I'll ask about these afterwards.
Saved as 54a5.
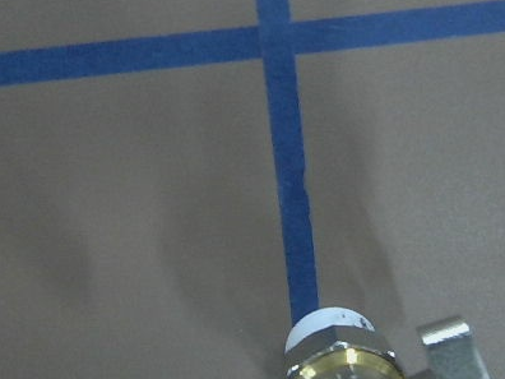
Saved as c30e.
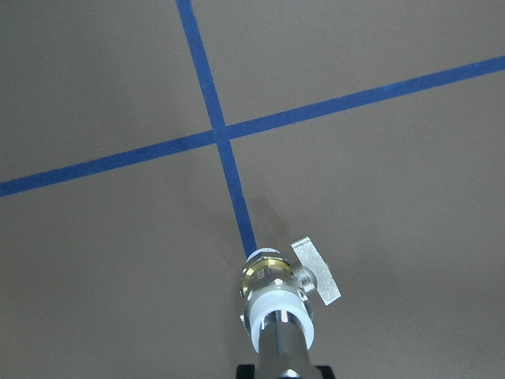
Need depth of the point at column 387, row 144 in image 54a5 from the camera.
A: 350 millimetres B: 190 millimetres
B
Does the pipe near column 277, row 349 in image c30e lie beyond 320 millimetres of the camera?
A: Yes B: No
B
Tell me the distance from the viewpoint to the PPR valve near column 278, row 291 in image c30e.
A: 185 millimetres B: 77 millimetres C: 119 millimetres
A
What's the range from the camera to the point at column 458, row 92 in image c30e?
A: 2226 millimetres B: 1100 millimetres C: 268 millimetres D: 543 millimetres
C
